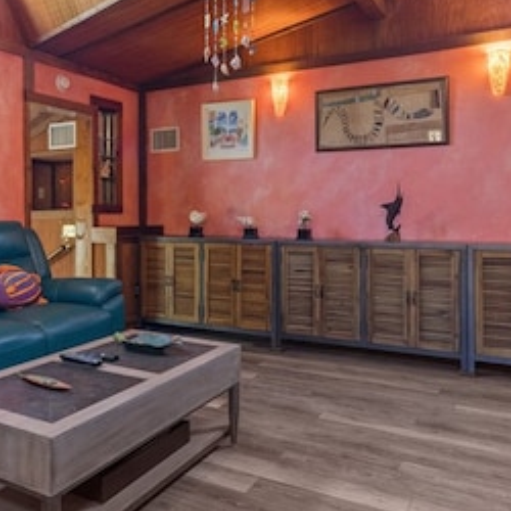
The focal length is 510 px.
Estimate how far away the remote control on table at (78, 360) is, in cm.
215.7
